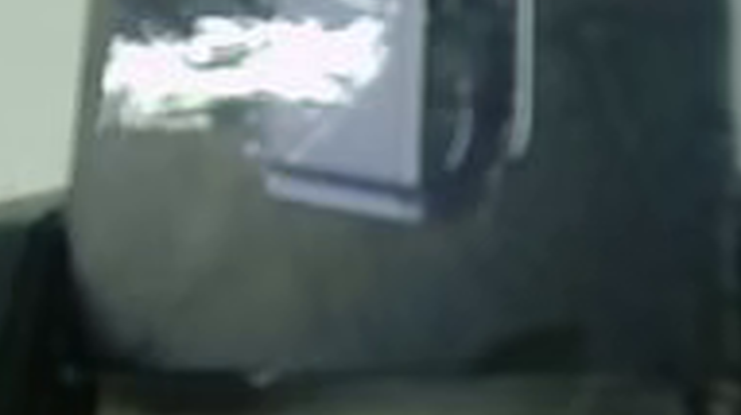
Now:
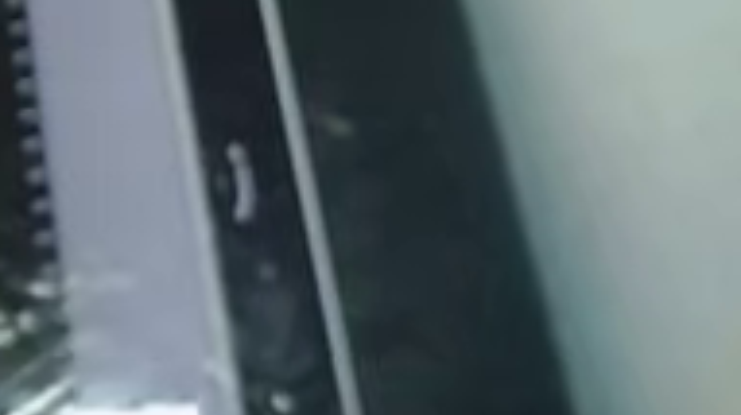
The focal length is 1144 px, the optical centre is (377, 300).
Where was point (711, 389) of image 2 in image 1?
out of view
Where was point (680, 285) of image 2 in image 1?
out of view
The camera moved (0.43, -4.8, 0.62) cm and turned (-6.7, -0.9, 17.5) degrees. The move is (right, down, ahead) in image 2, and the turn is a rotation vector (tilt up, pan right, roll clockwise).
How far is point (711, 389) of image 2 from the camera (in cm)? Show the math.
Same point in image 1: out of view, so can't triangulate
Estimated depth ≈ 11.0 cm
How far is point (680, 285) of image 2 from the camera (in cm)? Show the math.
Same point in image 1: out of view, so can't triangulate
Estimated depth ≈ 11.3 cm
